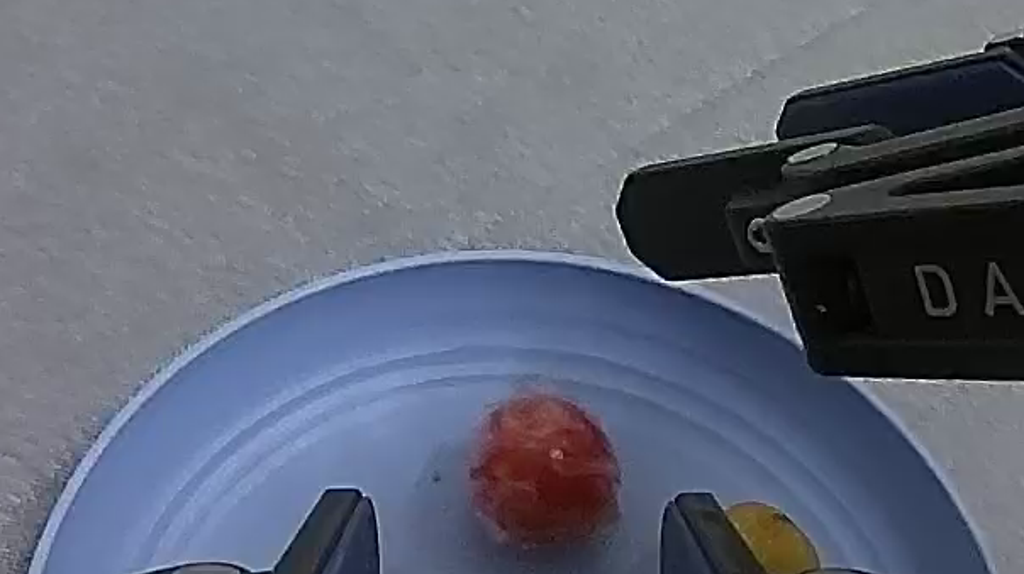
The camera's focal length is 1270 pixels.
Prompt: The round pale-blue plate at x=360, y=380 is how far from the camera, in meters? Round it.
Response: It's about 0.28 m away.

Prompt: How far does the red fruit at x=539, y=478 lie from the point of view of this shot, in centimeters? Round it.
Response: About 26 cm from the camera.

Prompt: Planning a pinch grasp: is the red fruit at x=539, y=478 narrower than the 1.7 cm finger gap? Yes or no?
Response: no

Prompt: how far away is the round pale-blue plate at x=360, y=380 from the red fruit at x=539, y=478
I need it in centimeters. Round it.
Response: Roughly 5 cm in a straight line.

